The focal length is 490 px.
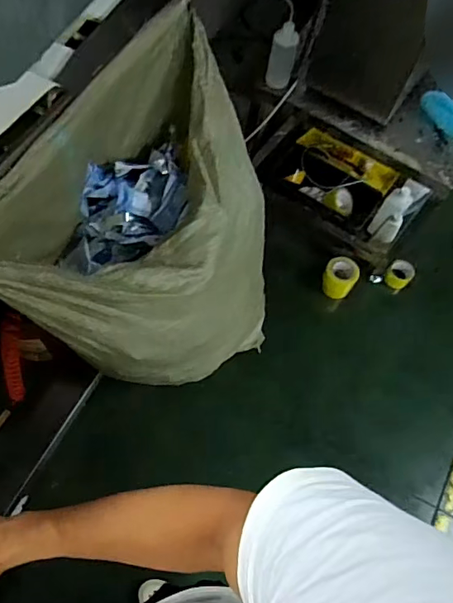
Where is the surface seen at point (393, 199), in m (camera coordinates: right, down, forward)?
(0.556, -0.327, 1.828)

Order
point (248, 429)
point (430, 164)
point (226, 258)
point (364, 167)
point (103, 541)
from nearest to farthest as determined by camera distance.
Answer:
point (103, 541) < point (226, 258) < point (430, 164) < point (248, 429) < point (364, 167)

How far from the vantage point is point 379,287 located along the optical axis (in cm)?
188.1

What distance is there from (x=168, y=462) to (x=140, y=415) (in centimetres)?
20.0

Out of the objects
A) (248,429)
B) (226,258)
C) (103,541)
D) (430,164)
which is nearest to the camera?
(103,541)

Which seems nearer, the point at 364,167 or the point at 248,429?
the point at 248,429

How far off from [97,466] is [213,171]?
963 mm

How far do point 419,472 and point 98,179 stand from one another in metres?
1.281

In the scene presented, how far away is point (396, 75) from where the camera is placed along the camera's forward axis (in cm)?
150.1

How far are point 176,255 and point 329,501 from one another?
736 millimetres

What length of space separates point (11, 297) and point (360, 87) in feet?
3.894

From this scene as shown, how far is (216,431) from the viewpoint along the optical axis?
1694 millimetres

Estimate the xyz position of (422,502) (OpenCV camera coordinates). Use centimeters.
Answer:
(59.7, 62.3, 148.6)

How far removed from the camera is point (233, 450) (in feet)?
5.513

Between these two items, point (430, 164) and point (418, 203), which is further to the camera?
point (418, 203)

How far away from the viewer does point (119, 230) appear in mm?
1053

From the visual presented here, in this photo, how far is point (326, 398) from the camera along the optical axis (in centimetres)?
171.0

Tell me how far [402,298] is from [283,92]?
0.824 m

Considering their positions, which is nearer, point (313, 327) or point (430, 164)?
point (430, 164)

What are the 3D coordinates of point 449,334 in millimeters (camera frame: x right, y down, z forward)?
(795, 140, 1876)

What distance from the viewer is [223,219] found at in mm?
1003

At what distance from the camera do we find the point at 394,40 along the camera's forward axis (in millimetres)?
1473

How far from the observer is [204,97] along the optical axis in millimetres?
1059
